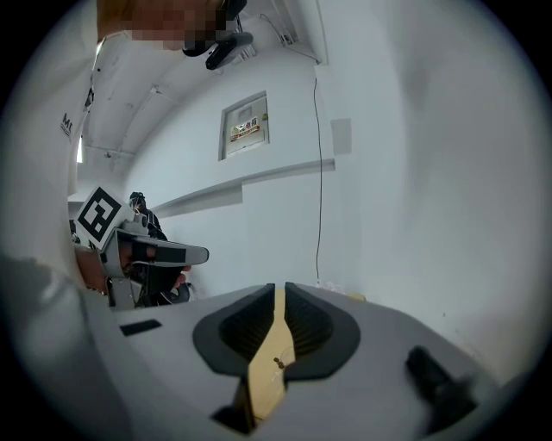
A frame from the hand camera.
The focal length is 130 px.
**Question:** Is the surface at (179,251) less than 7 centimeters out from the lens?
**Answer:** no

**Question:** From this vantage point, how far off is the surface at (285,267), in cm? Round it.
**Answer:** 87 centimeters

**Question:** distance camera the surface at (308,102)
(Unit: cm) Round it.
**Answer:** 71 centimeters

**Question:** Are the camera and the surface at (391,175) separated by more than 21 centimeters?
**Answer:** yes

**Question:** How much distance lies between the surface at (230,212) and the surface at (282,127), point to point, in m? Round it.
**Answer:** 0.79 meters

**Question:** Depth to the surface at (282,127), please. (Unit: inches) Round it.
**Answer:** 31 inches

